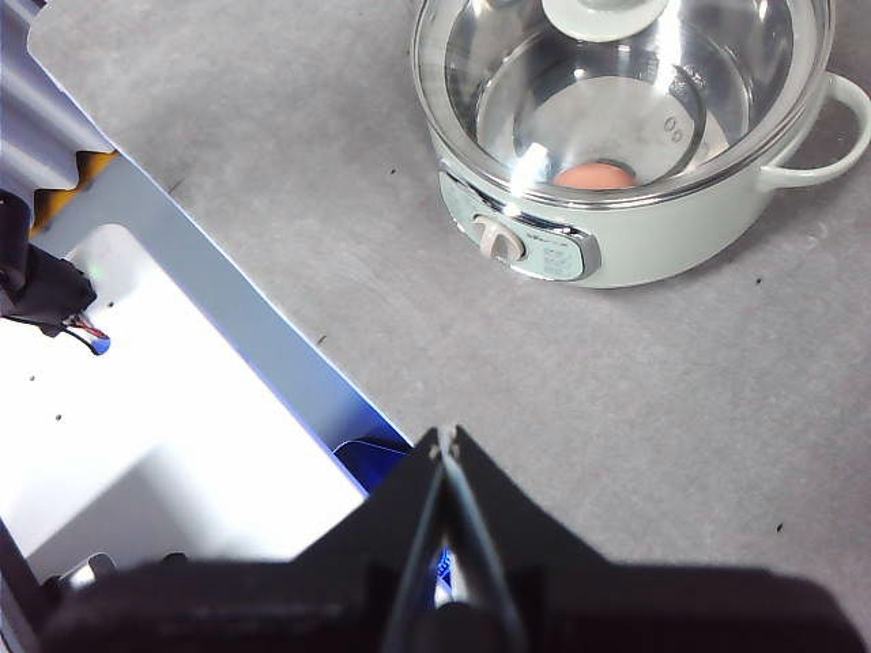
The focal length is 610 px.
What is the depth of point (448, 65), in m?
0.41
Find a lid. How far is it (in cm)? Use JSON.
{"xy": [708, 82], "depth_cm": 44.3}
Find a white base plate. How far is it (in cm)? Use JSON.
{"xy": [150, 395], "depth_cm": 49.8}
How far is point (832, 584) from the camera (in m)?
0.37
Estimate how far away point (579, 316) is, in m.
0.46
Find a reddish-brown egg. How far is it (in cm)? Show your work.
Position in the image: (595, 177)
Endpoints: (558, 176), (632, 176)
Span in the image = 632 − 558 = 74 px
Real span ≈ 5.3 cm
Depth = focal length × real span ÷ span in the image = 610 × 5.3 ÷ 74 = 43.7 cm
